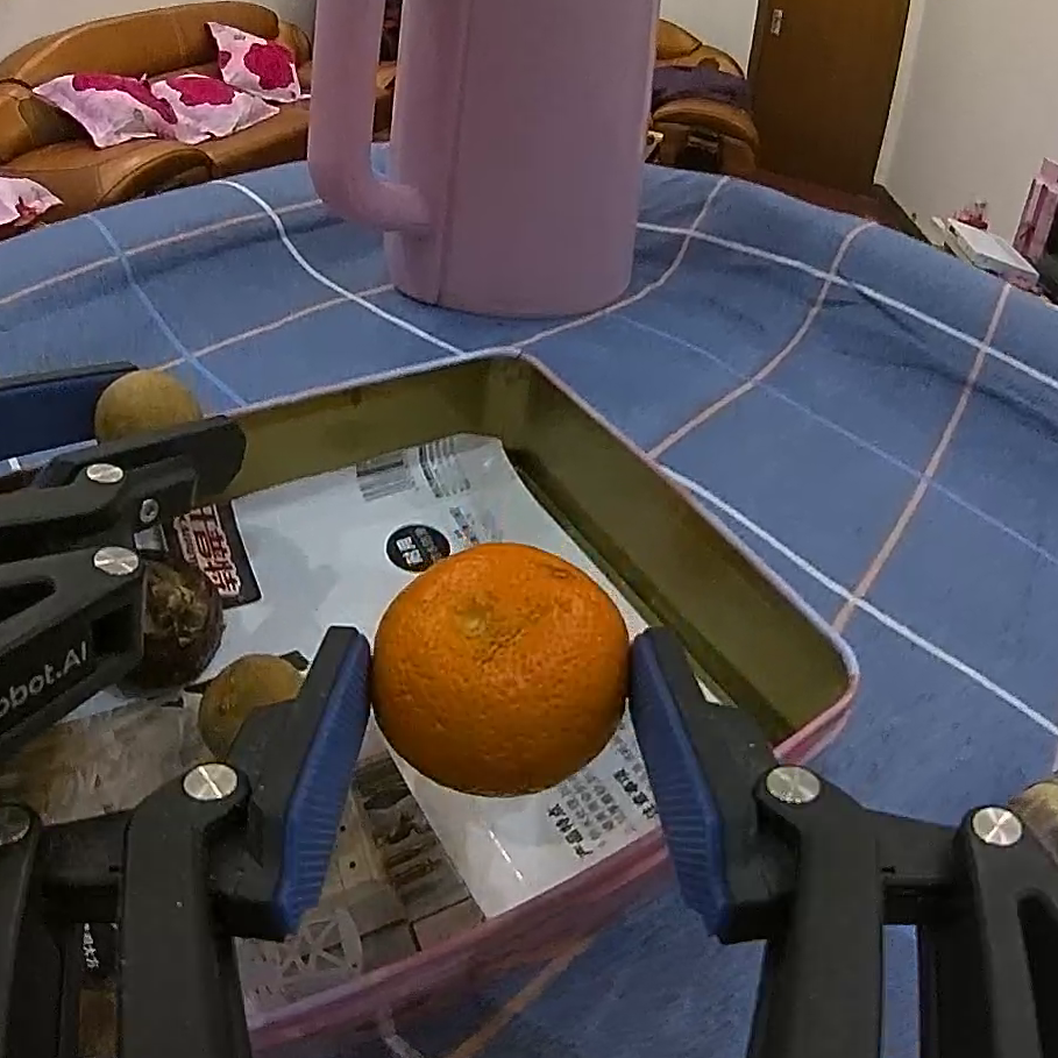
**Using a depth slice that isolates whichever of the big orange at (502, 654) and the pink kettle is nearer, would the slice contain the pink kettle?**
no

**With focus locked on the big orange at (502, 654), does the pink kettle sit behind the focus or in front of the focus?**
behind the focus

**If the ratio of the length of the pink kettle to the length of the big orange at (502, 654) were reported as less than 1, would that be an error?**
yes

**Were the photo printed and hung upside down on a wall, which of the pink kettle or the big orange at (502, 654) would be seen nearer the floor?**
the pink kettle

